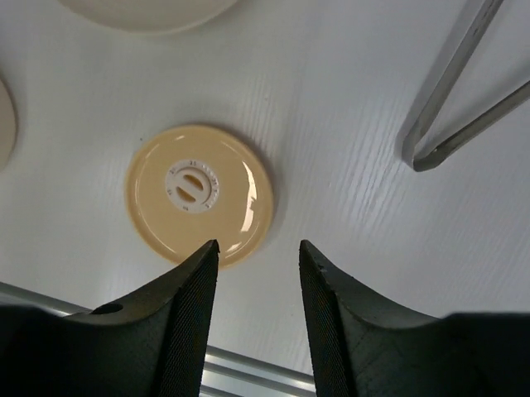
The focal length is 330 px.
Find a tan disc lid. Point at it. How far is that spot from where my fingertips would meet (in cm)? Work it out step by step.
Where the fingertips would meet: pixel (256, 245), depth ≈ 14.9 cm
Tan disc lid: pixel (197, 186), depth ≈ 24.3 cm
Forward = object depth − fingertip depth = 24.3 − 14.9 = 9.4 cm
Right of the fingertips ≈ -4.7 cm
Down from the fingertips ≈ -3.1 cm
Straight-line distance = √(forward² + right² + down²) = √(9.4² + (-4.7)² + (-3.1)²) = 11.0 cm
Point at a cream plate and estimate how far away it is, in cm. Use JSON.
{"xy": [131, 16], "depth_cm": 21.1}
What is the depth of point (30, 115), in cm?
25.2
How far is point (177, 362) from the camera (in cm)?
8.0
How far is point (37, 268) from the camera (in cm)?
29.8
